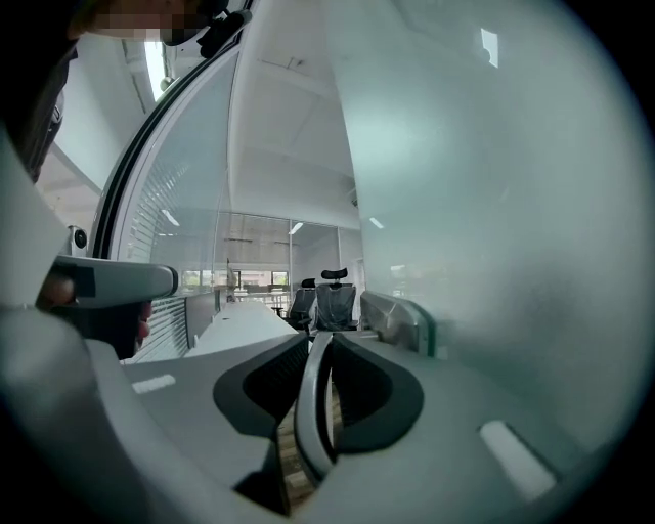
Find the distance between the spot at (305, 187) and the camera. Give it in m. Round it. 3.55 m
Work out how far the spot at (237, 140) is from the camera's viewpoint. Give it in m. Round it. 2.32 m
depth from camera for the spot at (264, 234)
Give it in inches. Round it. 122 in
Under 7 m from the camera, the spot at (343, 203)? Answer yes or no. yes
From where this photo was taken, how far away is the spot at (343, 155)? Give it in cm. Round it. 306 cm
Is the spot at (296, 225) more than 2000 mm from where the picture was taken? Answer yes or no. yes
